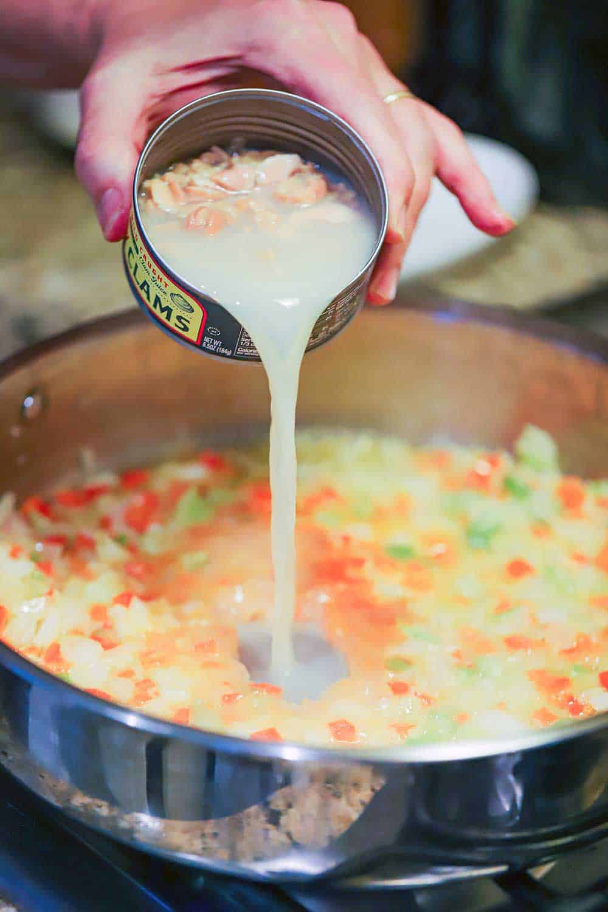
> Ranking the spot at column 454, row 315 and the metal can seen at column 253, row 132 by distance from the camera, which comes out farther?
The farther one is the spot at column 454, row 315.
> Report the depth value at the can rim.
I'd say 532 mm.
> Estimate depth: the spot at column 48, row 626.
Maybe 589 mm.
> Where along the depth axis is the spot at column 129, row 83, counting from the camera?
That's 560 mm.
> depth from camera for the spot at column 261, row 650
Approximately 601 mm.
